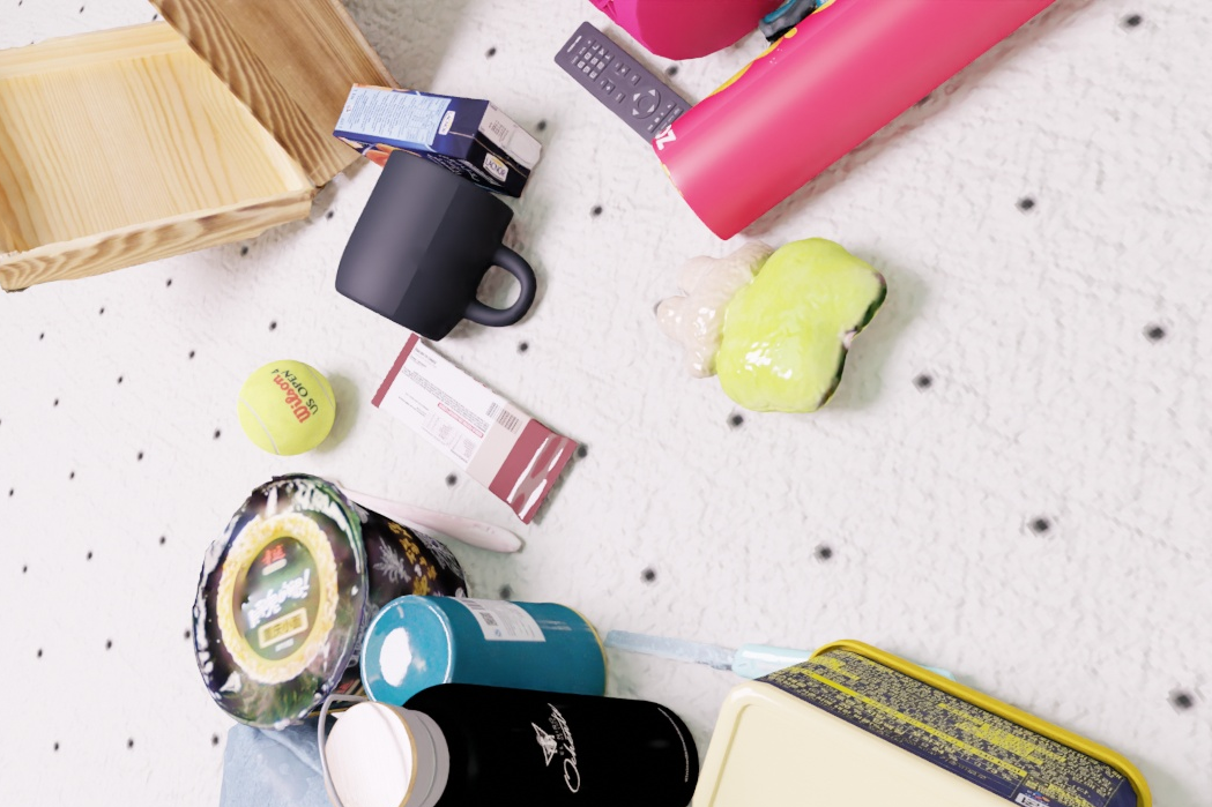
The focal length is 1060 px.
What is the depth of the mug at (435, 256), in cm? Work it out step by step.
Endpoints: (360, 214), (534, 299)
True size ≈ 12.0 cm
Size in pixels = √((534 - 360)² + (299 - 214)²) = 194 px
Distance = focal length · true size / size in pixels = 1060 · 12.0 / 194 = 65.6 cm
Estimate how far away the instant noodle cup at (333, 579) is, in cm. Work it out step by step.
Endpoints: (218, 706), (435, 538)
True size ≈ 15.8 cm
Size in pixels = √((435 - 218)² + (706 - 538)²) = 274 px
Distance = focal length · true size / size in pixels = 1060 · 15.8 / 274 = 61.1 cm
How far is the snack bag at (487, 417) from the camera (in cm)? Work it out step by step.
Endpoints: (387, 371), (554, 484)
True size ≈ 12.4 cm
Size in pixels = √((554 - 387)² + (484 - 371)²) = 202 px
Distance = focal length · true size / size in pixels = 1060 · 12.4 / 202 = 65.1 cm
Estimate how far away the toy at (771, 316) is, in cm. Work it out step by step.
Endpoints: (657, 307), (881, 307)
True size ≈ 11.3 cm
Size in pixels = 881 - 657 = 224 px
Distance = focal length · true size / size in pixels = 1060 · 11.3 / 224 = 53.5 cm
